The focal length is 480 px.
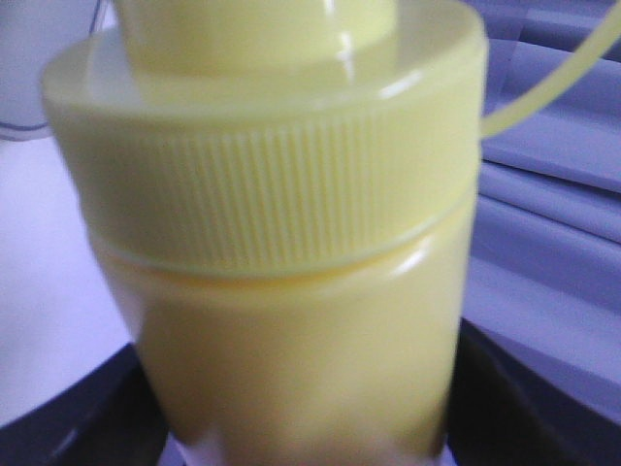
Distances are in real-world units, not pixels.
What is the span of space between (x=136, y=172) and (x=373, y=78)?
3.1 cm

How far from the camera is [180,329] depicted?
0.219ft

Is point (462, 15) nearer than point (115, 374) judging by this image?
No

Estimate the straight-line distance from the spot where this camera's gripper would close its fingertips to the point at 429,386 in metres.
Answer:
0.037

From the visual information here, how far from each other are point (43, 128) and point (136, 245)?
0.487ft

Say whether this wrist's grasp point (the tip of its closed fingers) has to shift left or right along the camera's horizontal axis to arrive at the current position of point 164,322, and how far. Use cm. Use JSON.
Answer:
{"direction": "left", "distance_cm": 2.3}

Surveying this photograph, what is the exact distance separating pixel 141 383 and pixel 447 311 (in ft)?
0.186

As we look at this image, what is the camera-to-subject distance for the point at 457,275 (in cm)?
8.2

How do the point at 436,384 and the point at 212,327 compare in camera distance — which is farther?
the point at 436,384

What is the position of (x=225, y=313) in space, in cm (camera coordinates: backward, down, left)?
(-6.3, 1.2, 1.1)

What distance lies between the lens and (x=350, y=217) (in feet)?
0.198

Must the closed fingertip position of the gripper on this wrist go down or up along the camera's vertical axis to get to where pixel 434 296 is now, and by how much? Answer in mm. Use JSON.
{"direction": "up", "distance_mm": 20}

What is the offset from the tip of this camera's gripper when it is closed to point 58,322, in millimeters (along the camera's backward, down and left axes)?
(-149, 24, 140)

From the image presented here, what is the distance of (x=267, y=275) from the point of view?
0.061m

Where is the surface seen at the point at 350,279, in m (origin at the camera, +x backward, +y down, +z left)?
(-0.064, 0.008, -0.006)

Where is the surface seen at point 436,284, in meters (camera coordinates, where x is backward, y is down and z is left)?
(-0.075, 0.010, -0.020)

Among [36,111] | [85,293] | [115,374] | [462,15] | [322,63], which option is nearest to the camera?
[322,63]

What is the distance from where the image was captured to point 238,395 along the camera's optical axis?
2.80 inches

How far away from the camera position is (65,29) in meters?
0.179

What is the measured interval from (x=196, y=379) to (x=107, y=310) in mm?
249

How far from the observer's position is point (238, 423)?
0.241 feet

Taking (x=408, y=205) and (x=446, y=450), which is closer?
(x=408, y=205)

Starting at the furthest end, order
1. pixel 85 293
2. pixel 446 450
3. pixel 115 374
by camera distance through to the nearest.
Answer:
pixel 85 293, pixel 446 450, pixel 115 374

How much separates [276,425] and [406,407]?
0.023m

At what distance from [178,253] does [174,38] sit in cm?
2.7

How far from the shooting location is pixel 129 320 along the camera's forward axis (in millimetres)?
75

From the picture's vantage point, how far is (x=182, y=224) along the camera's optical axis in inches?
2.31
